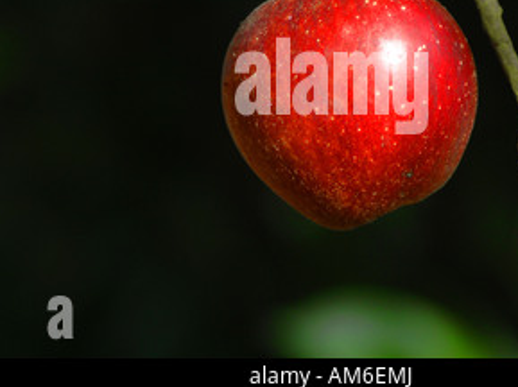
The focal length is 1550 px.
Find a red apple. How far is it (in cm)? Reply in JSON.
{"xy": [350, 97], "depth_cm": 42.1}
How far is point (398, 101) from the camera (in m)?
0.427
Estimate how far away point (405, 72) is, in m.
0.423
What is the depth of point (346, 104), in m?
0.421
